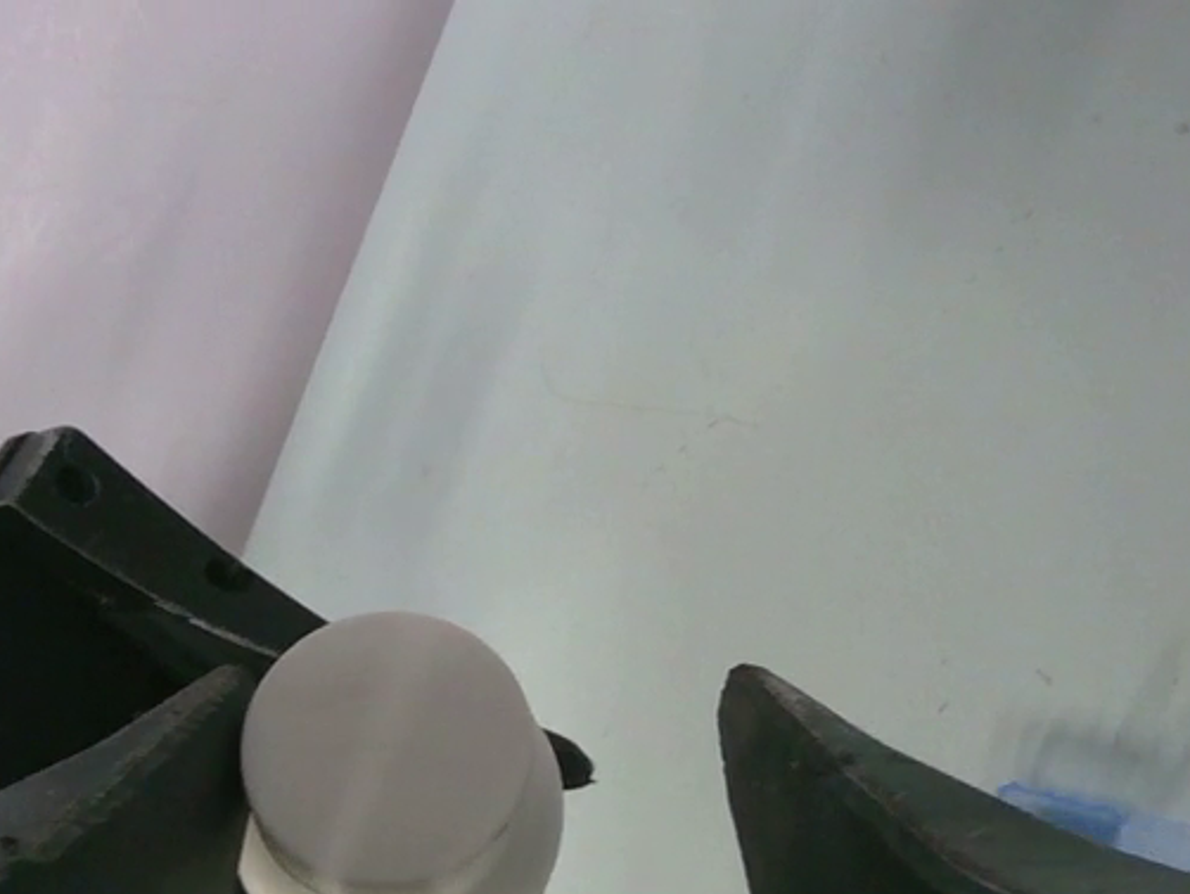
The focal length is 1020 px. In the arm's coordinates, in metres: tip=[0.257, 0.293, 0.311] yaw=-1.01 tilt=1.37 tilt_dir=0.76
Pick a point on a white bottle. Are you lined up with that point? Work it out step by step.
White bottle: pixel (399, 760)
Going straight down, the gripper lands at: (490, 690)
Error right in the image: about 0.003 m
Error up in the image: about -0.014 m
Image right, in the arm's axes = (cos(yaw), sin(yaw)) = (cos(-1.01), sin(-1.01)) = (0.532, -0.847)
Image up, in the arm's axes = (-sin(yaw), cos(yaw)) = (0.847, 0.532)
Move = error right * image right + error up * image up = 0.003 * (0.532, -0.847) + (-0.014) * (0.847, 0.532) = (-0.010, -0.010) m
New position = tip + move = (0.257, 0.293) + (-0.010, -0.010) = (0.247, 0.283) m
Distance to move = sqrt((-0.010)^2 + (-0.010)^2) = 0.014 m
Lined up (within 0.02 m)? 0.014 < 0.02, so yes
